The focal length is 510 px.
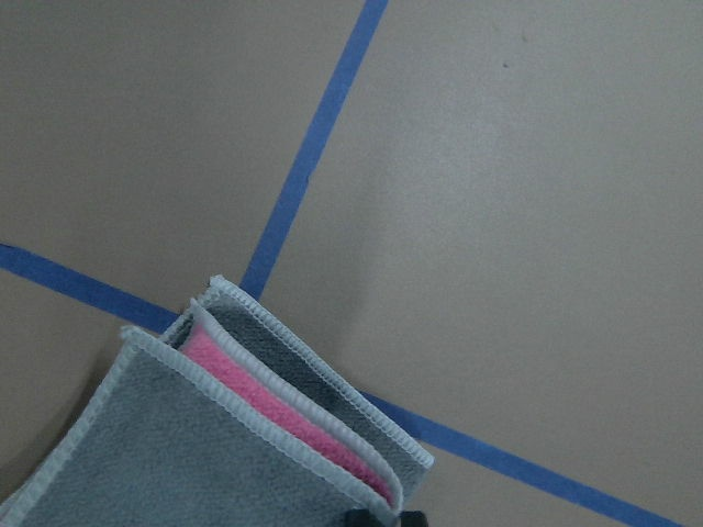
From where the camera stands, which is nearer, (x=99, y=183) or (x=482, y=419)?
(x=99, y=183)

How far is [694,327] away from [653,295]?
0.031 meters

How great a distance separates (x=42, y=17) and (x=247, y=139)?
9.8 cm

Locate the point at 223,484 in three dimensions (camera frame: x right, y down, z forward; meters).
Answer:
(-0.045, 0.077, 0.179)

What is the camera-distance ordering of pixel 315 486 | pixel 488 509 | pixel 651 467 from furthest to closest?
pixel 651 467
pixel 488 509
pixel 315 486

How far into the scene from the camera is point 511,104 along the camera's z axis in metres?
0.266

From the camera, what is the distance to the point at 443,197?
0.822 feet

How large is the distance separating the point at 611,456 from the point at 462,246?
13.0 centimetres

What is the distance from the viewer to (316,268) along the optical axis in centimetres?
23.1

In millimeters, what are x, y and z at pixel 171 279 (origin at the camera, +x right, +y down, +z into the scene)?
(-76, 6, 215)

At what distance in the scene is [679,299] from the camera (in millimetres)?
277

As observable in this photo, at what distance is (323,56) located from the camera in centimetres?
24.4

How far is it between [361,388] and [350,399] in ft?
0.041

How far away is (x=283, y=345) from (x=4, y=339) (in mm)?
107

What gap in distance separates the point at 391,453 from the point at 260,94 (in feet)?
0.559

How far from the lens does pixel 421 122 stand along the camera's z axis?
0.829 ft

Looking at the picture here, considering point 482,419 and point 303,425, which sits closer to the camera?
point 303,425

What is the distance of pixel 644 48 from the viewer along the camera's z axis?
0.959 feet

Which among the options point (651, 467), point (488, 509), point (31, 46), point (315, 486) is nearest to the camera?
point (315, 486)

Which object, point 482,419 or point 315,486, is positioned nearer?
point 315,486

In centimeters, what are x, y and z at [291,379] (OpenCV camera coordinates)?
(-2.5, 4.8, 21.6)

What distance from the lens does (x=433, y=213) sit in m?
0.249

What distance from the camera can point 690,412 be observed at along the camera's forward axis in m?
0.270
